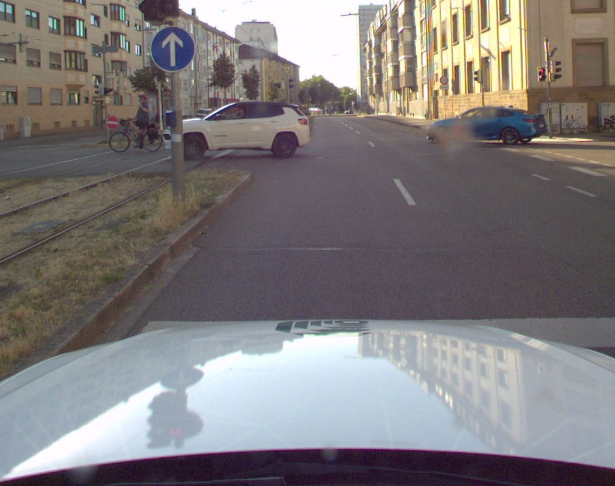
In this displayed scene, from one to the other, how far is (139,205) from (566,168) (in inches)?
368

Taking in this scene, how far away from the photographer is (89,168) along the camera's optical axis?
581 inches

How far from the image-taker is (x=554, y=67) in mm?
21956

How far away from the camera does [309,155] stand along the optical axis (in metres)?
17.0

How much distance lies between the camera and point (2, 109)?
36109mm

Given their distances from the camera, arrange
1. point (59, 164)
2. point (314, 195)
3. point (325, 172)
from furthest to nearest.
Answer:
point (59, 164), point (325, 172), point (314, 195)

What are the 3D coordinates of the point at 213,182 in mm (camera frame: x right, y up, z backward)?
(-1716, 1113, -10424)

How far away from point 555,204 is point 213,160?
9.78m

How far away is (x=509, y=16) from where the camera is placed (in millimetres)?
25797

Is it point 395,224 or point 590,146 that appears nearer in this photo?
point 395,224

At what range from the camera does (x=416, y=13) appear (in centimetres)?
4802

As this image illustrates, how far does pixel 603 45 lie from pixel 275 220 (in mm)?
22453

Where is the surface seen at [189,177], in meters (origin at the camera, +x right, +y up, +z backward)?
(-2.41, 1.34, -11.66)

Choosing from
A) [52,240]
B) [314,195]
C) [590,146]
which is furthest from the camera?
[590,146]

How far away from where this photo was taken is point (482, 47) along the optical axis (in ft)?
98.0

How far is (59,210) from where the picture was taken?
8857mm

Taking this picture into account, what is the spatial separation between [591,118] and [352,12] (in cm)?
2140

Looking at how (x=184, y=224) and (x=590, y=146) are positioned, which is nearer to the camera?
(x=184, y=224)

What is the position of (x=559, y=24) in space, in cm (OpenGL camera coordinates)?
(1112, 932, -2323)

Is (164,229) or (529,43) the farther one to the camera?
(529,43)

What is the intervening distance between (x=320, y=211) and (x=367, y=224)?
101cm

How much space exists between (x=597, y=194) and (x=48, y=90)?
41.8 metres

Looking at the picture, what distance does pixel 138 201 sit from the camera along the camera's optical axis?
905 centimetres
